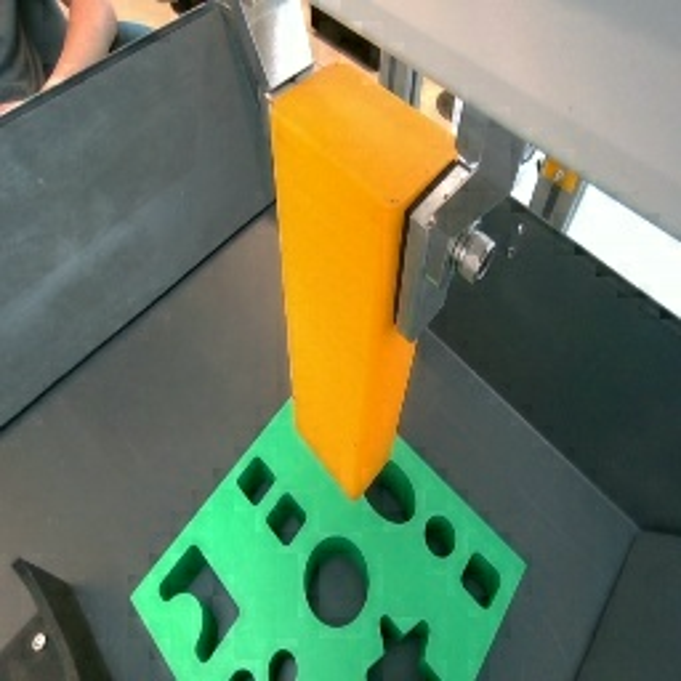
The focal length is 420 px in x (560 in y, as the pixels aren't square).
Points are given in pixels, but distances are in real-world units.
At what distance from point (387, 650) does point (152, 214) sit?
45.9 cm

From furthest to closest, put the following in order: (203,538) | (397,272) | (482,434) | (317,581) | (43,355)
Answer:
(43,355)
(482,434)
(317,581)
(203,538)
(397,272)

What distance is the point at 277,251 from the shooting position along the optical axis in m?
0.568

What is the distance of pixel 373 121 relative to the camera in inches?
4.77

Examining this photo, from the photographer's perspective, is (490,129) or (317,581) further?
(317,581)

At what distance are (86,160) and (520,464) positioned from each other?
0.559 meters

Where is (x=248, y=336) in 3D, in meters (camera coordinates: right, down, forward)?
(-0.103, -0.003, 0.506)

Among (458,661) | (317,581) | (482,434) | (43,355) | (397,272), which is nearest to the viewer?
(397,272)

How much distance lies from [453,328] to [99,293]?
1.394 ft

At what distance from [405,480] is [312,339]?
0.240 m

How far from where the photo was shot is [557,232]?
14.47 inches

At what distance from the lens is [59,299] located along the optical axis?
482mm

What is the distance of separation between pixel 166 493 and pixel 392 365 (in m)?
0.341

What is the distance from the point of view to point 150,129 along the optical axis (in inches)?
20.80

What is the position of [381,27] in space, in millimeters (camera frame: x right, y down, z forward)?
(10, -49, 86)

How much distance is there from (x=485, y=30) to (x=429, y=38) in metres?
0.012

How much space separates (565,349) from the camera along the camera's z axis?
1.284 ft

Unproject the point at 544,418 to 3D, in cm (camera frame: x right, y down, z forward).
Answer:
(22.1, 6.2, 43.3)

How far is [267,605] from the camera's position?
0.328 m

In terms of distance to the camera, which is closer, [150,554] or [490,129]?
[490,129]

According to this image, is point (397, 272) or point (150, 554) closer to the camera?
point (397, 272)

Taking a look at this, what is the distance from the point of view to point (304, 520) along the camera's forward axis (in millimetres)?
378

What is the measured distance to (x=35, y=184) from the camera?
1.543 ft
